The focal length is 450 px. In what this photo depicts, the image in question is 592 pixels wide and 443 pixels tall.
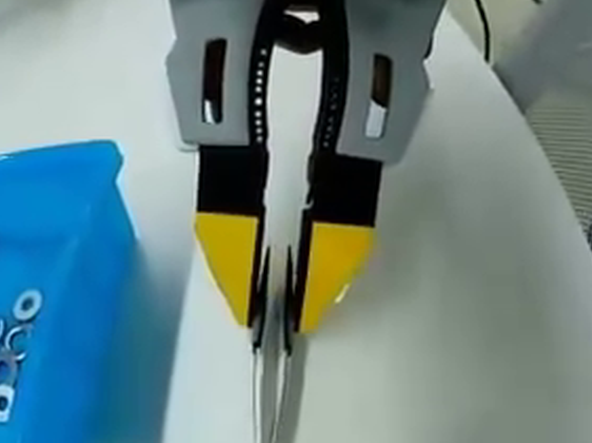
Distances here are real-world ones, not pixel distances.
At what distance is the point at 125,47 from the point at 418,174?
275 mm

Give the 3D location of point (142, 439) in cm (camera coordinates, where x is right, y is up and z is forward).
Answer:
(-5.5, -7.7, 13.9)

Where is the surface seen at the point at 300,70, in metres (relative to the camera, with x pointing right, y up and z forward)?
(0.005, 0.110, 0.310)

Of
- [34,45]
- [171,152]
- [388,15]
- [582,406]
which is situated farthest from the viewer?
[34,45]

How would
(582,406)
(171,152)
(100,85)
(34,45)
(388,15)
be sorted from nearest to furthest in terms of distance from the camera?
(388,15) → (582,406) → (171,152) → (100,85) → (34,45)

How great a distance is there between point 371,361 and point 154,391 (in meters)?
0.08

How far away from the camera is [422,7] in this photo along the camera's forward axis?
12.3 centimetres

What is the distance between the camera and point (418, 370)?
0.525 ft

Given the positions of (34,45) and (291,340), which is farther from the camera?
(34,45)

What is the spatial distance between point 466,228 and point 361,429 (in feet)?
0.37

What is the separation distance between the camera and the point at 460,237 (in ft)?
0.68

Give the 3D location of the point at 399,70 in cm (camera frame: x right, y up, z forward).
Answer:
(3.2, 4.7, 13.0)

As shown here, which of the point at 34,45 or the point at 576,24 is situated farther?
the point at 34,45

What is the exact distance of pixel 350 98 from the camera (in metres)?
0.13

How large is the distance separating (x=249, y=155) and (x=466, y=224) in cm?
12.6

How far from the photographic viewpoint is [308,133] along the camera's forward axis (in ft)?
0.84

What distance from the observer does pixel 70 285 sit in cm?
13.1

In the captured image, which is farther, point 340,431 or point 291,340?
point 291,340

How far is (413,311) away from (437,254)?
3.4 cm

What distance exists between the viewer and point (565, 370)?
0.521 feet

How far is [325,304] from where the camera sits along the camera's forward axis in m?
0.15

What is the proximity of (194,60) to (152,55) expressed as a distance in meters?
0.24

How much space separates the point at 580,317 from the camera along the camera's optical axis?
0.18m
